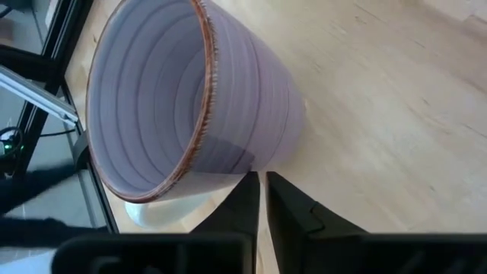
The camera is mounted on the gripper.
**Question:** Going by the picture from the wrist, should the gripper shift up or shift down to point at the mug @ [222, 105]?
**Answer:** Shift up, then it points at the mug @ [222, 105].

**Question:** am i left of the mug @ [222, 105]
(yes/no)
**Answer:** no

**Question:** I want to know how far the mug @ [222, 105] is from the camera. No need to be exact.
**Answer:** About 8 cm from the camera.

